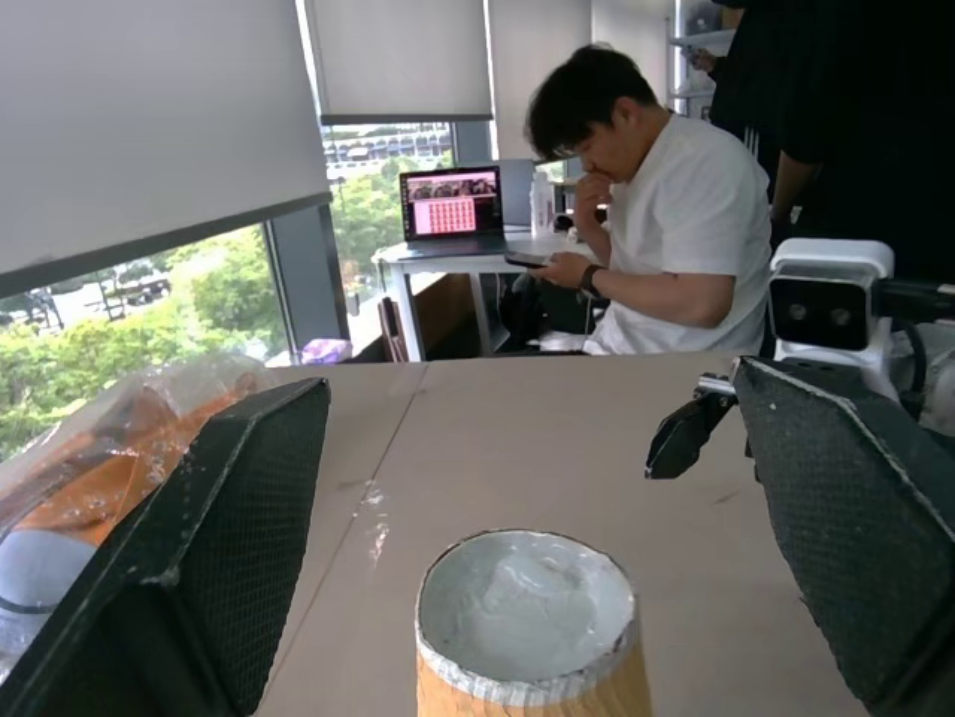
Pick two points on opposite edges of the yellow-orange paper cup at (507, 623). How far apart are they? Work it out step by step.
Physical size ≈ 5.0 cm
Edge pixels: (417, 623), (637, 623)
Size in the image = 637 - 417 = 220 px
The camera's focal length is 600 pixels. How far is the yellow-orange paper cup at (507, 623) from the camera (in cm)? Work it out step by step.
Distance = focal length · physical size / size in the image = 600 · 5.0 / 220 = 13.6 cm
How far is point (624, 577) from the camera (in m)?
0.141
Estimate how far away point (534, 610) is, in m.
0.139
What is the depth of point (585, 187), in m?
1.246
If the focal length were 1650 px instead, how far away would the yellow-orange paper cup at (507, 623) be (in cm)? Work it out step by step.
Distance = focal length · physical size / size in the image = 1650 · 5.0 / 220 = 37.5 cm
